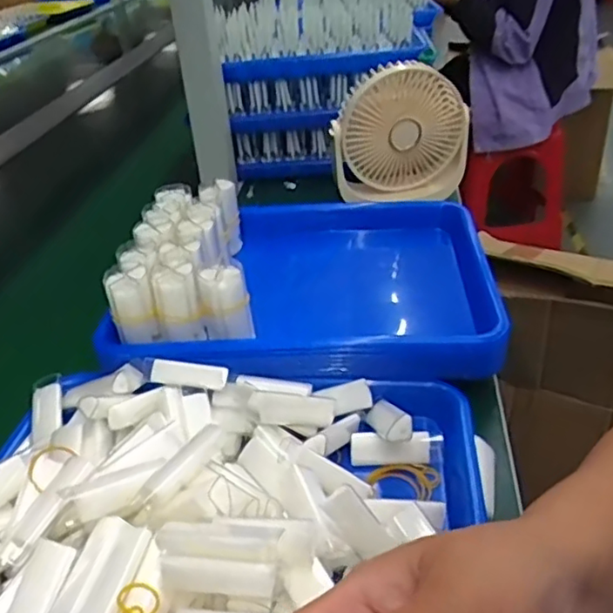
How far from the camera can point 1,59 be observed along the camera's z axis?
1.77m

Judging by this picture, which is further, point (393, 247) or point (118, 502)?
point (393, 247)

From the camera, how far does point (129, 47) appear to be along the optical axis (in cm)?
246.4

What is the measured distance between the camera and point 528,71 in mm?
1587

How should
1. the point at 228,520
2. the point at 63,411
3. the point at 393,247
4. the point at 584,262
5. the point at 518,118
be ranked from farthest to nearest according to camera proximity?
the point at 518,118 > the point at 584,262 > the point at 393,247 > the point at 63,411 > the point at 228,520

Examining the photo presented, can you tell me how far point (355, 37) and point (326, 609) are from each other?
78.0cm

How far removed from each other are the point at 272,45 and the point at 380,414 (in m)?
0.55

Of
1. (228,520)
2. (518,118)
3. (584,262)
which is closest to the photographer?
(228,520)

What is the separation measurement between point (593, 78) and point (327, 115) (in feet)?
4.89

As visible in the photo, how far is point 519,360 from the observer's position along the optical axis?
770 millimetres

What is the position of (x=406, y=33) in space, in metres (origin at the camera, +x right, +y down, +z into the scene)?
(0.126, -0.345, 0.771)

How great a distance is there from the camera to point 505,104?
1633mm

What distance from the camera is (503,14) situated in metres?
1.49

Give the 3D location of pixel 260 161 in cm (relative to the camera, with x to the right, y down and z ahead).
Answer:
(-6.5, -20.5, 86.3)

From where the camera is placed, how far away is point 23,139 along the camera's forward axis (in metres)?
2.23

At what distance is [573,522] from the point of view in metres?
0.23

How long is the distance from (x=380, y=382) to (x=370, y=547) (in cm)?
15.8

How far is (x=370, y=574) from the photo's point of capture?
0.21 m

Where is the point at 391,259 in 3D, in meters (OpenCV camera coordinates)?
(0.093, -0.051, 0.666)

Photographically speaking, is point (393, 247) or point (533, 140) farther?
point (533, 140)

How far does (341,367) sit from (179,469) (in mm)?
159

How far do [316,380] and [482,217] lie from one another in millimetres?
1714

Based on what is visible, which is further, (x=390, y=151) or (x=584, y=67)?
(x=584, y=67)
